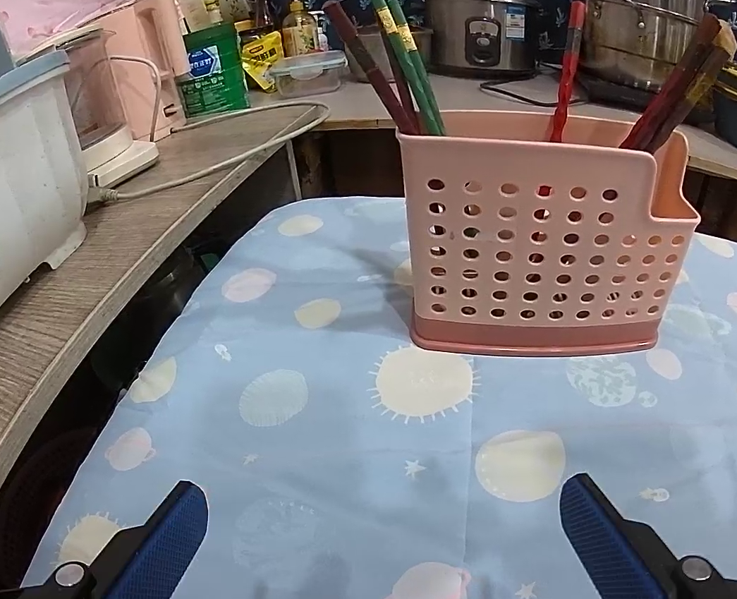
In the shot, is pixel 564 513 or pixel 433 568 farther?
pixel 433 568

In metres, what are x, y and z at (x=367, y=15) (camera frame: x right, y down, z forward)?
(-0.008, -0.806, 1.035)

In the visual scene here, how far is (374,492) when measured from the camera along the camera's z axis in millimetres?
213

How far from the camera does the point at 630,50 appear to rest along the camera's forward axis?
23.52 inches

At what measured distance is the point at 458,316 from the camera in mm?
274

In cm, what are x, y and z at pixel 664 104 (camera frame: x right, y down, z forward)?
(14.7, -10.5, 16.7)

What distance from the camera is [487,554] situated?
179mm

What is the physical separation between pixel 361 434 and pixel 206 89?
0.665 meters

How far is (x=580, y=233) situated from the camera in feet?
0.718

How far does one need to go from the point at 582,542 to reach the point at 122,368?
1.941ft

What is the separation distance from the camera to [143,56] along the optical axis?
20.05 inches

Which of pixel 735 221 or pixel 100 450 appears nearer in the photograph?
pixel 100 450

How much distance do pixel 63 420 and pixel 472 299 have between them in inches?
23.33

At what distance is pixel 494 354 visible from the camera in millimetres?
279

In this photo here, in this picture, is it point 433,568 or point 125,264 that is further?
point 125,264

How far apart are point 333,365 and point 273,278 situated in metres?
0.121

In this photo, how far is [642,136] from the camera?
0.186 meters

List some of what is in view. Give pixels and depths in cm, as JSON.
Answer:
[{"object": "pink utensil basket", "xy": [541, 262], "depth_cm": 23.6}]
